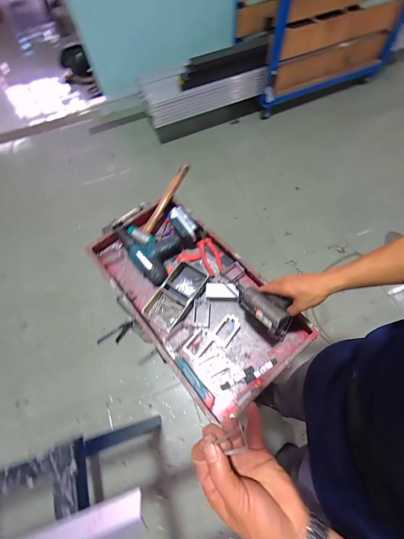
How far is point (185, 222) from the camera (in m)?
0.767
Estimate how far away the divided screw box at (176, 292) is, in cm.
74.3
